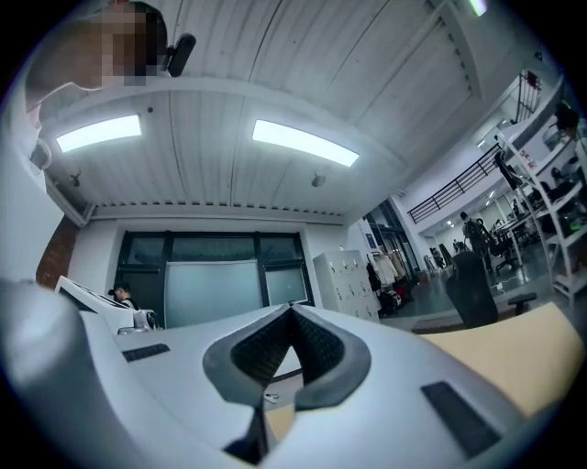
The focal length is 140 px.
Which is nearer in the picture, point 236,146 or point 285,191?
point 236,146

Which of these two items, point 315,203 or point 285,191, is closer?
point 285,191

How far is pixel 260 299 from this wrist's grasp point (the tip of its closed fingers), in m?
2.458

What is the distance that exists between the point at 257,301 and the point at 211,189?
1.962 m

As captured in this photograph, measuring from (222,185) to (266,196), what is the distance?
28.76 inches

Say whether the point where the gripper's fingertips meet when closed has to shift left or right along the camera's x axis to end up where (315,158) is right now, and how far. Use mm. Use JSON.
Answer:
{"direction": "right", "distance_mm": 310}

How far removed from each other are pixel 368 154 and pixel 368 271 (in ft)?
7.819

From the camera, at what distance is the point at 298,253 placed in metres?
2.941

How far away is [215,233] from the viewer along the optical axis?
2.471 m

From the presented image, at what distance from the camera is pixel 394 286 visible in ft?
9.716

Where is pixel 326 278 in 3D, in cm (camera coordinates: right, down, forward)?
(55.8, 68.2, 218.6)

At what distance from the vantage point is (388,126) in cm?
133.9

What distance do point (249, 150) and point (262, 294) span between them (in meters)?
2.155

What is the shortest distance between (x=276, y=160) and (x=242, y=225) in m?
1.313

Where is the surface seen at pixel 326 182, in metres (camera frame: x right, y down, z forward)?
(0.577, -0.898, 2.227)

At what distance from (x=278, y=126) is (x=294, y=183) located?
1.163m

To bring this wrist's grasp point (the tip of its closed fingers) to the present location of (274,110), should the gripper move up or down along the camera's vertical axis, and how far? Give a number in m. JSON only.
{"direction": "up", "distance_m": 1.295}

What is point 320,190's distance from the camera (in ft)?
7.890

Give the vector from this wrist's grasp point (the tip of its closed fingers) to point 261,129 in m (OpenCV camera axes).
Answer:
(-0.246, -0.932, 0.869)

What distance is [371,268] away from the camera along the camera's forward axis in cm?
282.9

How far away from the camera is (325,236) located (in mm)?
2987

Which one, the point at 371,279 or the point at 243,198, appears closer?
the point at 243,198

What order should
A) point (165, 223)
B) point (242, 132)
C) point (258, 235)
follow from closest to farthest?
point (242, 132), point (165, 223), point (258, 235)

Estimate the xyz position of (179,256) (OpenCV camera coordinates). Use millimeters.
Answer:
(-1960, 345, 2026)

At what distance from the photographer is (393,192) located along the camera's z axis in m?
2.322

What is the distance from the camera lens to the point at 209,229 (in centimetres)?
231.6

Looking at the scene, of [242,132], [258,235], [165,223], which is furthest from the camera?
[258,235]
